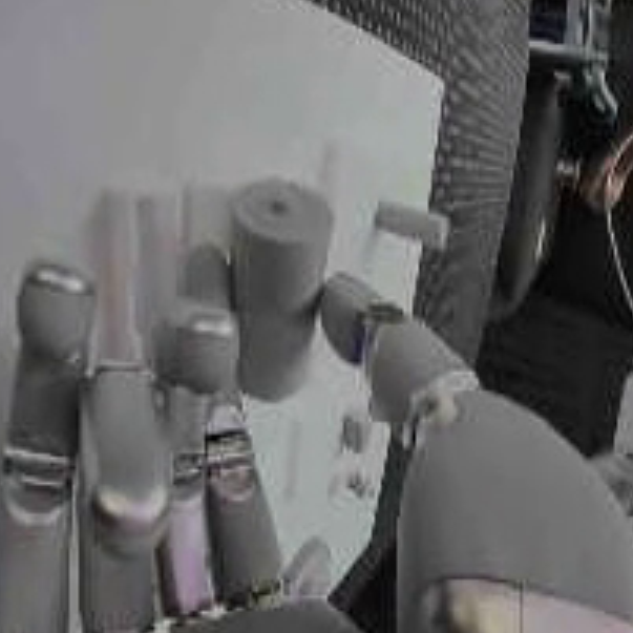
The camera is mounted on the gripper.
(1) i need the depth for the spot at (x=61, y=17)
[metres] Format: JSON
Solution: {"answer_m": 0.092}
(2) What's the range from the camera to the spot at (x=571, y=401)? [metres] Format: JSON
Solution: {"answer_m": 1.713}
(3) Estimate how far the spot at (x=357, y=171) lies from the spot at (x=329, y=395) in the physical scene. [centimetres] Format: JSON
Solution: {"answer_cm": 11.0}
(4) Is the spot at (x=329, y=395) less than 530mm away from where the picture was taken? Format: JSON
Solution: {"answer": true}
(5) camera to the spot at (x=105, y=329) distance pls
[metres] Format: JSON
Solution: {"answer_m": 0.126}
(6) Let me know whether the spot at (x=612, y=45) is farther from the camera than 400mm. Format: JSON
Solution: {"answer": true}
